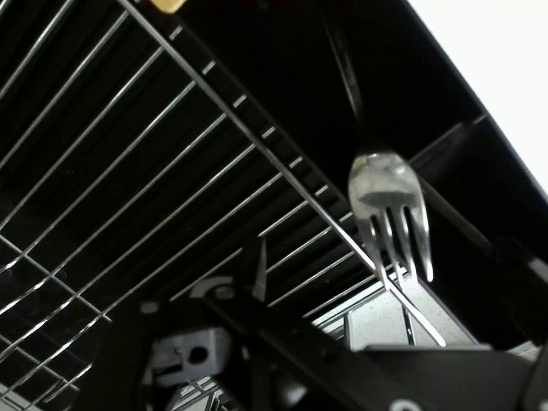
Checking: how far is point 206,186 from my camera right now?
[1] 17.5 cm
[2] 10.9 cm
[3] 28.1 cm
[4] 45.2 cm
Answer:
3
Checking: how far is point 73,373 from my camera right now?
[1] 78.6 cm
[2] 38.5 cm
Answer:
2
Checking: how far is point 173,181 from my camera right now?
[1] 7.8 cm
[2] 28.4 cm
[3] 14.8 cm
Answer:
2
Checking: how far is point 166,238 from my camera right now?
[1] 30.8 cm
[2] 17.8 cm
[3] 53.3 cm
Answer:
1
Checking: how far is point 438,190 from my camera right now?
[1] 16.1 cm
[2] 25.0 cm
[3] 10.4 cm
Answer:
1
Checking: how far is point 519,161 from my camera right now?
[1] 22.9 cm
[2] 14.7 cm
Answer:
2
